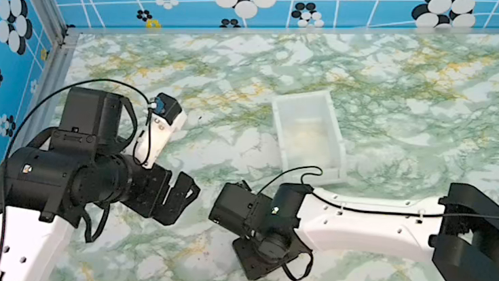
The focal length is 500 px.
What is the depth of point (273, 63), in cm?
116.4
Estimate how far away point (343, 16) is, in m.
1.24
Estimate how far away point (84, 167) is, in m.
0.49
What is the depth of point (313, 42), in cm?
120.0
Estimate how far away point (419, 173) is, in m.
0.98
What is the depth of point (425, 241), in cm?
49.6
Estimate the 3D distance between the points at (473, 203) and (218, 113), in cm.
65.0
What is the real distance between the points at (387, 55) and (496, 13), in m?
0.30
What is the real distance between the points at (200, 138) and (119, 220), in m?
0.22
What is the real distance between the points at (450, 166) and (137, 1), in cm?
79.6
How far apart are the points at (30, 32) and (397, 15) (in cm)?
87.7
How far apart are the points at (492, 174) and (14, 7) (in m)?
1.05
